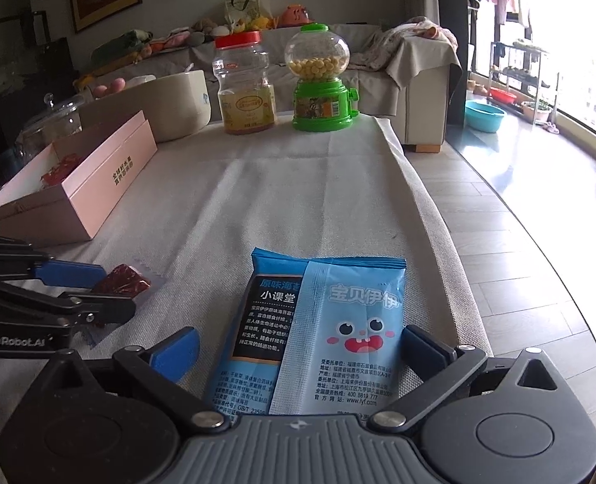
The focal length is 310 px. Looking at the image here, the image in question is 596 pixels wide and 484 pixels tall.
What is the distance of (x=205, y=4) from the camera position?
1.669 m

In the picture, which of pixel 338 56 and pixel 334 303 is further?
pixel 338 56

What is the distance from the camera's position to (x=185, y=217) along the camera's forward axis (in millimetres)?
263

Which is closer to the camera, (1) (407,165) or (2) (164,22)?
(1) (407,165)

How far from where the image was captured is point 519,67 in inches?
91.50

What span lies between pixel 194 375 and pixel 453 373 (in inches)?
4.89

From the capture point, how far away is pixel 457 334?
0.138m

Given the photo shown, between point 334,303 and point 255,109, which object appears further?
point 255,109

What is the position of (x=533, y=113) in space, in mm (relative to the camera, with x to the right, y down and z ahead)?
(2254, -1272, 2120)

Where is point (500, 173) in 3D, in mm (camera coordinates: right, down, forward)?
(1092, -384, 1380)

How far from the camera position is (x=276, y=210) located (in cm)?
25.5

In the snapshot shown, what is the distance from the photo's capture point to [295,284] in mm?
158

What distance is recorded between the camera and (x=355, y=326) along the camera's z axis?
13.8cm

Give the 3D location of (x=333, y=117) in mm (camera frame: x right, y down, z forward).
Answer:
(47, -166, 385)

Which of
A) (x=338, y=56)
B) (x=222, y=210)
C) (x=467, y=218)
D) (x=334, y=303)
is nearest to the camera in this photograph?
(x=334, y=303)

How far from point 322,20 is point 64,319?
230.0 cm

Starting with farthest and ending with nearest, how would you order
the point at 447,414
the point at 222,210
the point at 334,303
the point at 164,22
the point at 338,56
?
1. the point at 164,22
2. the point at 338,56
3. the point at 222,210
4. the point at 334,303
5. the point at 447,414

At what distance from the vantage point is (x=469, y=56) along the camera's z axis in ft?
5.025

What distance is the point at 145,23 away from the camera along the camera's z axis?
1708mm

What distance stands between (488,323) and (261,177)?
2.444ft

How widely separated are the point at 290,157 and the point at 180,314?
8.68 inches

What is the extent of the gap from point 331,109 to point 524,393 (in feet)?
1.276

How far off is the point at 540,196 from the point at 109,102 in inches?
67.59
